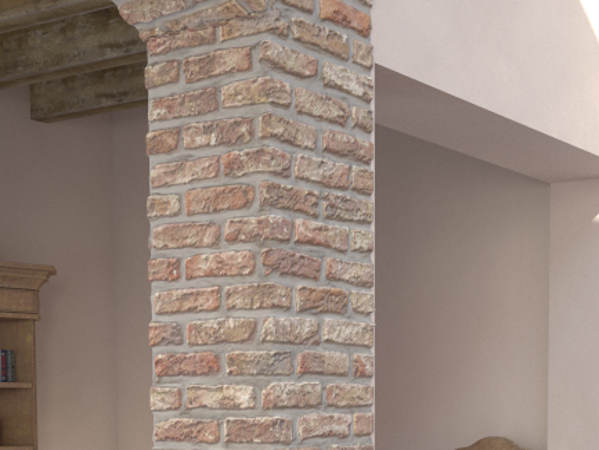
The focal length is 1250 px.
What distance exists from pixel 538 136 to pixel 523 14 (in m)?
0.38

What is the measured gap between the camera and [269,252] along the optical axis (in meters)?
3.03

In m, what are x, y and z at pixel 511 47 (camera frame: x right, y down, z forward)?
(0.66, -0.53, 4.07)

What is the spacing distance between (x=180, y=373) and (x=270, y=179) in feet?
1.73

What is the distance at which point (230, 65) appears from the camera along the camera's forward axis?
3.16 metres

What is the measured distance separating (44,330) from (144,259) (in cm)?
63

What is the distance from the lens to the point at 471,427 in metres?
5.27

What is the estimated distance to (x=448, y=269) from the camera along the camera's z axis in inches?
214

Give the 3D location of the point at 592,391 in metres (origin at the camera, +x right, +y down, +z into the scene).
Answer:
(1.15, 0.63, 4.85)

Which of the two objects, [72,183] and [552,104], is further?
[72,183]

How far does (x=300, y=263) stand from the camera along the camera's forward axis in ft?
10.2

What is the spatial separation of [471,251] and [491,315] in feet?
0.95

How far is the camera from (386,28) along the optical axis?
352cm

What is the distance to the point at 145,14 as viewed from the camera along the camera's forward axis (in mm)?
3252

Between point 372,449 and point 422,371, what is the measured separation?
220cm

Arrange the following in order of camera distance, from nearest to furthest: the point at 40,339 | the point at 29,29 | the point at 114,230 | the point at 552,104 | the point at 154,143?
the point at 154,143 < the point at 552,104 < the point at 29,29 < the point at 40,339 < the point at 114,230

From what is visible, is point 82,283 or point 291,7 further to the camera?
point 82,283

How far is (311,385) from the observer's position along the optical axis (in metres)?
3.10

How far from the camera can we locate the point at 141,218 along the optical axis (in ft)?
21.6

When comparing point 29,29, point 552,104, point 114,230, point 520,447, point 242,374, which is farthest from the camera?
point 114,230

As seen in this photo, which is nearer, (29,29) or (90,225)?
(29,29)

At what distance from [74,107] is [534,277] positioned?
2331 mm

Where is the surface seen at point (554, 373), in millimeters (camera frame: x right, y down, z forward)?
(1013, 573, 4967)
